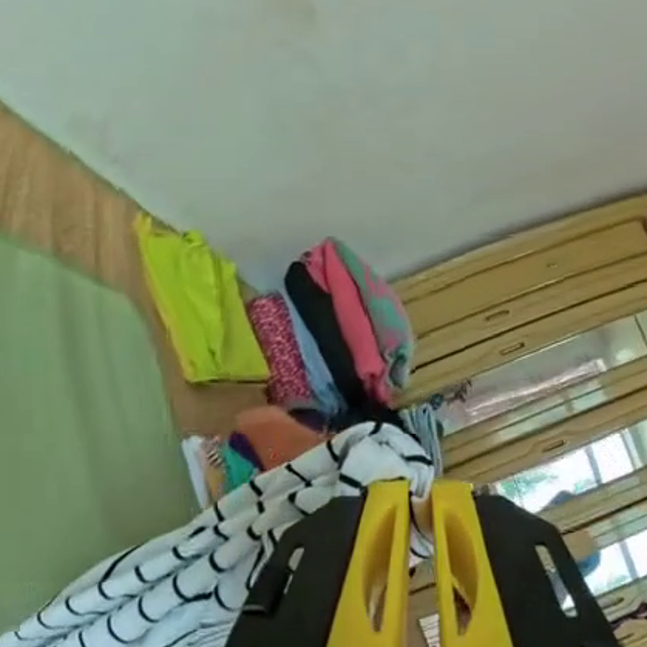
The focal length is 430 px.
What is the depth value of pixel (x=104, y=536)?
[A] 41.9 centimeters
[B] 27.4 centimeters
[A]
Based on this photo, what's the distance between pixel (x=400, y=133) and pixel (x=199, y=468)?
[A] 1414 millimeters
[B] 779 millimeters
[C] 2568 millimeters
[B]
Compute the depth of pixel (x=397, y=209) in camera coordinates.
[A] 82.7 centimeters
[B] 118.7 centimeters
[B]
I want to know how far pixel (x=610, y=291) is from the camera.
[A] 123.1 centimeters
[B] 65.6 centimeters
[A]
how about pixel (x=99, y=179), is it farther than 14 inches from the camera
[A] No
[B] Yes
[B]
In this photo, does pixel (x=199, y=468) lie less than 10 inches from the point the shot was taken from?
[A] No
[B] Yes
[A]
